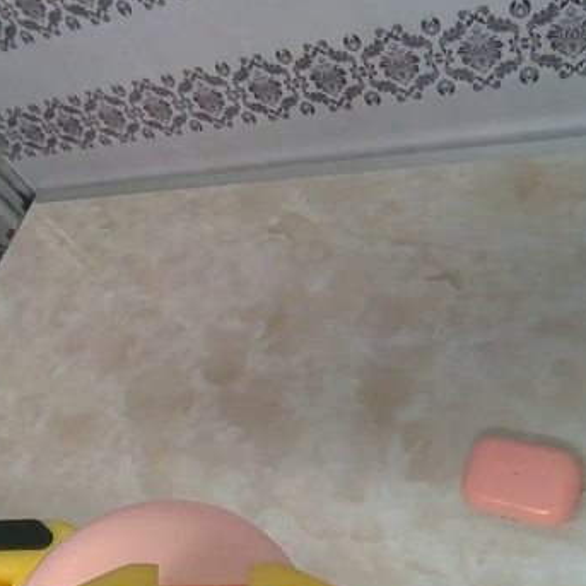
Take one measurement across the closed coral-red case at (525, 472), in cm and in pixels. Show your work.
True span ≈ 4.7 cm
Opposite edges: (513, 518), (534, 439)
Apparent span = √((534 - 513)² + (518 - 439)²) = 82 px
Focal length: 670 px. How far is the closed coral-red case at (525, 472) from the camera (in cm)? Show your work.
Depth = focal length · true span / apparent span = 670 · 4.7 / 82 = 38.4 cm
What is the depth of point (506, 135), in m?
0.531
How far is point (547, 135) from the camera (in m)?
0.511
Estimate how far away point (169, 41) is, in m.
0.581
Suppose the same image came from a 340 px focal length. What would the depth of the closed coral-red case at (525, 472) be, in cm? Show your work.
Depth = focal length · true span / apparent span = 340 · 4.7 / 82 = 19.5 cm
